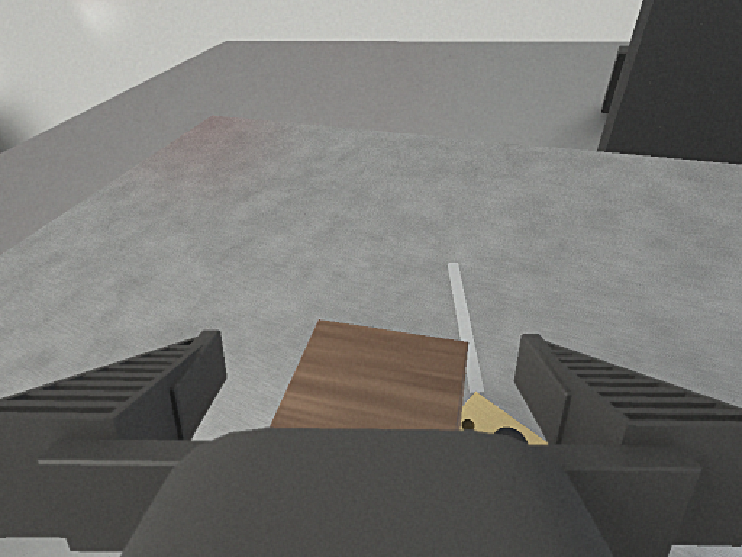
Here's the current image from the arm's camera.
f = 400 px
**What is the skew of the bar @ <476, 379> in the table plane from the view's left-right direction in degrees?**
89°

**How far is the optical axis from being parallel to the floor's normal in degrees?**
45°

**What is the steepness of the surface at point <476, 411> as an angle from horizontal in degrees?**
0°

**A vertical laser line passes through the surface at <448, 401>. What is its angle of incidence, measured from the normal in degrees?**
0°

